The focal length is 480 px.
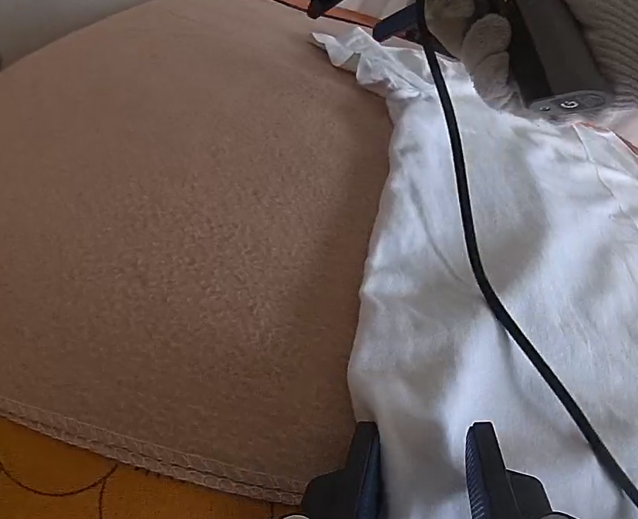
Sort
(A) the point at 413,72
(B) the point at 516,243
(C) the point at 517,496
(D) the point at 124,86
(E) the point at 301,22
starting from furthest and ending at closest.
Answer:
(E) the point at 301,22 > (A) the point at 413,72 > (D) the point at 124,86 > (B) the point at 516,243 > (C) the point at 517,496

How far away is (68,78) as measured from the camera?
0.818 feet

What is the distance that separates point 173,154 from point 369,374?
5.56 inches

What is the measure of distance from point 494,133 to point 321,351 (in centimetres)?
25.8

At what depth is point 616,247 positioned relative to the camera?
258mm

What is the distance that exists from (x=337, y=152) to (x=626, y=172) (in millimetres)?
346

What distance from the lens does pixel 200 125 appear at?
0.773 ft

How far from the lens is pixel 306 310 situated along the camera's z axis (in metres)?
0.161

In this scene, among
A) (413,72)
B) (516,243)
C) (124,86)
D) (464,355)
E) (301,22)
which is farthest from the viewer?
(301,22)

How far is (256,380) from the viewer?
0.135m

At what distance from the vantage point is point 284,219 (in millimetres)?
194

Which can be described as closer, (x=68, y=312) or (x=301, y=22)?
(x=68, y=312)

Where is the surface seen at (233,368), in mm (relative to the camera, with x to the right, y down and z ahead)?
(-26, 31, 136)

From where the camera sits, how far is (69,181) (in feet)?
0.592

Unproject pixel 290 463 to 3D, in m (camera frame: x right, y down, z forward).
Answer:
(-0.009, 0.053, 0.118)

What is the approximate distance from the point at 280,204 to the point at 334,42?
23.5 cm

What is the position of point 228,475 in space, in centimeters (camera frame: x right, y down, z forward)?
(-2.5, 5.4, 11.1)

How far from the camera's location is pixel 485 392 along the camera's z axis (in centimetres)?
13.4

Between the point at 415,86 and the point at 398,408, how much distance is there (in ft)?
0.933

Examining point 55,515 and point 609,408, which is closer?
point 55,515

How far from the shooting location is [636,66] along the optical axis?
15.3 cm

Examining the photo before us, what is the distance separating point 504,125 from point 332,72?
144mm

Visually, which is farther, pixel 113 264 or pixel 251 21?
pixel 251 21
